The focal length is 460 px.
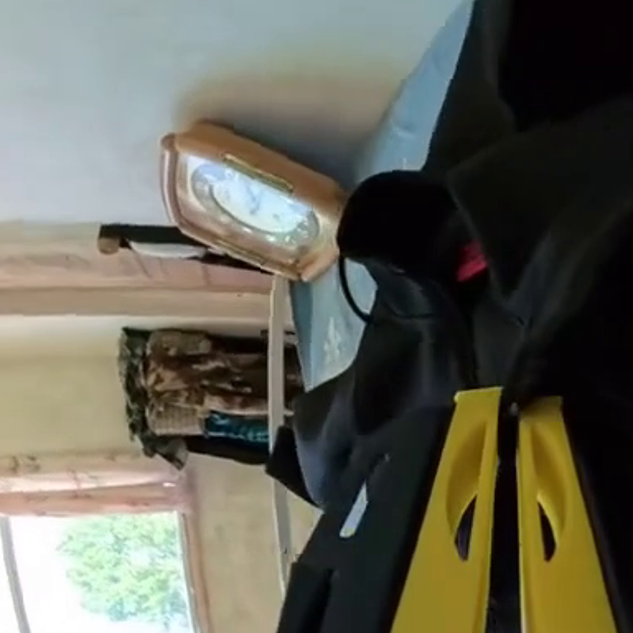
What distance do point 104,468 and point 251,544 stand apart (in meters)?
0.808

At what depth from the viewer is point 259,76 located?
549 millimetres

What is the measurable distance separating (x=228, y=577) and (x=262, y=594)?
19.4 cm

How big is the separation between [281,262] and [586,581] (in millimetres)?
847

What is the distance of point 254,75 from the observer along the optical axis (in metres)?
0.548

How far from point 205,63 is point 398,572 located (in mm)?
592

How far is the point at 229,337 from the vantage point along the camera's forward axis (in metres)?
1.853

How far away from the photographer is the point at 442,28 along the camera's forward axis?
0.441 meters

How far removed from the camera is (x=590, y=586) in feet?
0.177

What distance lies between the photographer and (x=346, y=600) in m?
0.065

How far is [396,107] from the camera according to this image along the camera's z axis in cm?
54.8

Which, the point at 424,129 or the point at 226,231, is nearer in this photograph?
the point at 424,129

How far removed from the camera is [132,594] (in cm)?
220.8

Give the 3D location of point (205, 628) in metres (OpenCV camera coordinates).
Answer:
(-0.697, 1.501, 2.089)

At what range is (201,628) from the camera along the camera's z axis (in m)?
2.087

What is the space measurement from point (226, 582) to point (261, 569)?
0.636ft

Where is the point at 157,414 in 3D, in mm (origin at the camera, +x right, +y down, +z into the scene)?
(-616, 338, 1765)

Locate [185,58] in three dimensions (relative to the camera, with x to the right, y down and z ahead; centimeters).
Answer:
(-17.3, -29.6, 52.3)

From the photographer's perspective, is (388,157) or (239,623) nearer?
(388,157)

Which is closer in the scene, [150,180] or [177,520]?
[150,180]

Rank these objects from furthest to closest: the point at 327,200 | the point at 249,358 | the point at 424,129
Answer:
1. the point at 249,358
2. the point at 327,200
3. the point at 424,129

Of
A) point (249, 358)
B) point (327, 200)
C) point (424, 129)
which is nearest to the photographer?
point (424, 129)

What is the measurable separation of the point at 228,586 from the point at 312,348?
1.843 meters
